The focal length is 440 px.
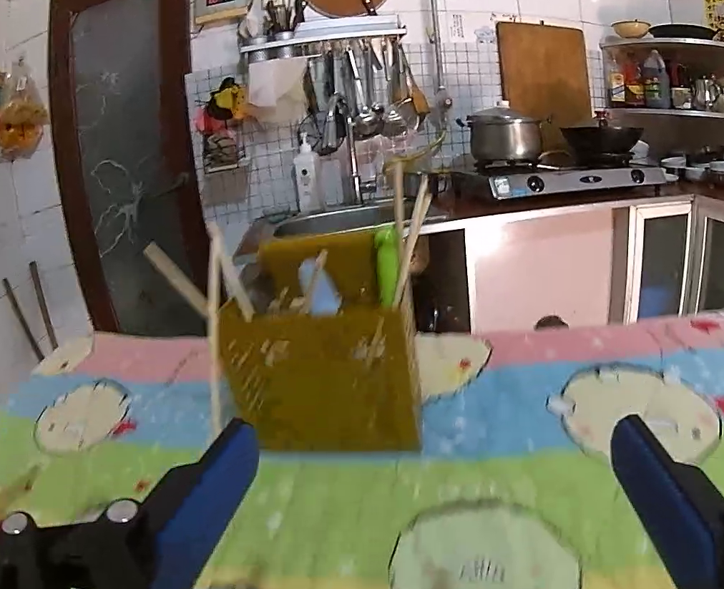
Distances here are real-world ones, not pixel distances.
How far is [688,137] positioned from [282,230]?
1918mm

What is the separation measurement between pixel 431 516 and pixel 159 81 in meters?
1.700

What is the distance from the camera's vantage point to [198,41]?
137.9cm

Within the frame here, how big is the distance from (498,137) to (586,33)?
918 millimetres

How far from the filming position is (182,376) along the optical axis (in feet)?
1.653

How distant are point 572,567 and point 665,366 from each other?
0.808ft

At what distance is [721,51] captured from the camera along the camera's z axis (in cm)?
120.4

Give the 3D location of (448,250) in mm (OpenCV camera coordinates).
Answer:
(248, -128, 1247)

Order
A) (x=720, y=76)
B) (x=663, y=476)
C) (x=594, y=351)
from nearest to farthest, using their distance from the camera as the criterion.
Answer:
(x=663, y=476) → (x=594, y=351) → (x=720, y=76)

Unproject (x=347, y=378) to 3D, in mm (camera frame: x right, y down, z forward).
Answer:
(-12, 62, 324)

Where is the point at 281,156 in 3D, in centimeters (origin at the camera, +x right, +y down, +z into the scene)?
(-30.9, -50.6, 156.6)

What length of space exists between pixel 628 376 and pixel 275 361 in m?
0.314

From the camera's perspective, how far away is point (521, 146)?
4.159 ft

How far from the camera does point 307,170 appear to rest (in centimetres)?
153.6

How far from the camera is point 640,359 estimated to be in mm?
372

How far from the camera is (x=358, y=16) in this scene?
1410mm

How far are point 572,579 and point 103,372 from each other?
58.6 centimetres

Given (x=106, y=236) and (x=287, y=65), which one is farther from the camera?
(x=106, y=236)

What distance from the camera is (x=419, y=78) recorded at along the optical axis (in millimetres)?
1525

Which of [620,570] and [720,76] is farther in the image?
[720,76]

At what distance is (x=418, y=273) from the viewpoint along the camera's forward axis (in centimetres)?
128.7

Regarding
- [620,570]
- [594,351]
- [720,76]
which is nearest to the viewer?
[620,570]

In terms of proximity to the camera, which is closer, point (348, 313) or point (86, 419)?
point (348, 313)
